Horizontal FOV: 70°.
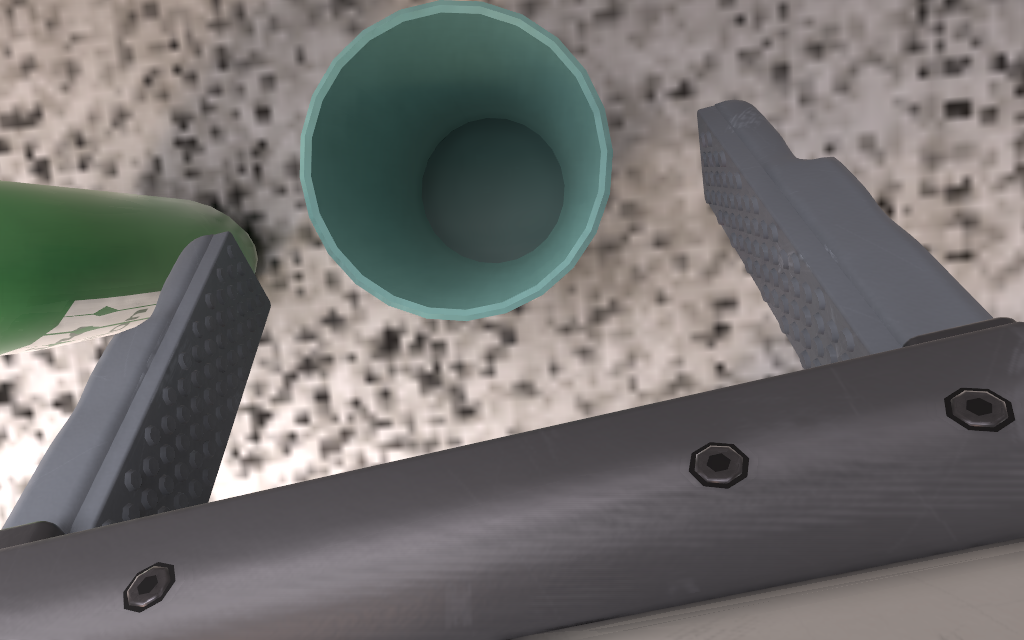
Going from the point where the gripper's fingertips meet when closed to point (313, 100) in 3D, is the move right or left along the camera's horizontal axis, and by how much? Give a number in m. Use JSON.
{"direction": "left", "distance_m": 0.034}

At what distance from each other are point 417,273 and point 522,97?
0.06 meters

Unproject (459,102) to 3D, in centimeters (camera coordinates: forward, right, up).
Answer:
(22.2, -1.6, 6.6)

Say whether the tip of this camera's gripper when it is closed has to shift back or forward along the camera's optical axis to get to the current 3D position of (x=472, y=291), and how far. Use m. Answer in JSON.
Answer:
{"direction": "forward", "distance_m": 0.036}

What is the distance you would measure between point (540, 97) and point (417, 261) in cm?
5.6

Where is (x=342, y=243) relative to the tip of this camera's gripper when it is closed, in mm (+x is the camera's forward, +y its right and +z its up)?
(14, -29, -5)

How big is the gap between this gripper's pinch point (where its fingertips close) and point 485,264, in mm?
95

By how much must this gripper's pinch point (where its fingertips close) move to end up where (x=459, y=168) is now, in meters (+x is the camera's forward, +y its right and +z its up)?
(0.098, -0.009, 0.029)

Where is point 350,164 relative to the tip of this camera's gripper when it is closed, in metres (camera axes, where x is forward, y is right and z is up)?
(0.031, -0.032, 0.017)

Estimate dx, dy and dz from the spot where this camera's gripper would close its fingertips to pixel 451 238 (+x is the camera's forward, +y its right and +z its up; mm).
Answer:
(101, -12, 6)

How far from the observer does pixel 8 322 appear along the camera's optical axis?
146mm

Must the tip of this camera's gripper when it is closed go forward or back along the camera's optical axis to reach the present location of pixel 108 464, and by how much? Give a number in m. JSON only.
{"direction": "back", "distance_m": 0.051}

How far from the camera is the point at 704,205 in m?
0.25

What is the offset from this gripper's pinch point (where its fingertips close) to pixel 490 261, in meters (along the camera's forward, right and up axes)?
(0.101, 0.001, -0.002)

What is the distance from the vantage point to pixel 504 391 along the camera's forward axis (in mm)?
259

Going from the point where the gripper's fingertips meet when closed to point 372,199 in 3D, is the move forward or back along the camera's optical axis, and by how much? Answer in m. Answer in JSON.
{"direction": "forward", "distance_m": 0.047}

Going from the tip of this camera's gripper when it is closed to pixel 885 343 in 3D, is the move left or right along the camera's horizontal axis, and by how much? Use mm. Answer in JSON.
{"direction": "right", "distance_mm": 51}

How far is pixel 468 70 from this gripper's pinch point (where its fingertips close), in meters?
0.06

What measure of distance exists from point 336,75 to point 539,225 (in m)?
0.11

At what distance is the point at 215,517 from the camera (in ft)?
0.23
